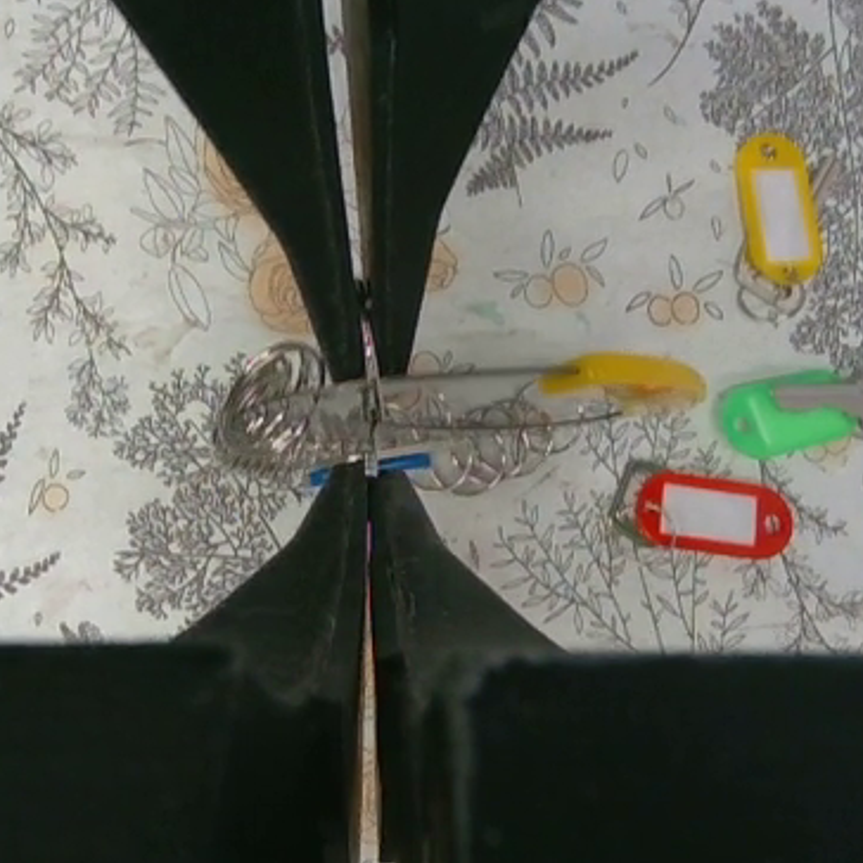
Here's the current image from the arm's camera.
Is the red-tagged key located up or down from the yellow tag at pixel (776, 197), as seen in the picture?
down

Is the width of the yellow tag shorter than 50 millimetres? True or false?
True

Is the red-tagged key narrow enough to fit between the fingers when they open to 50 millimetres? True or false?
True

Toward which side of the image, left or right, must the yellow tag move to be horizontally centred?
left

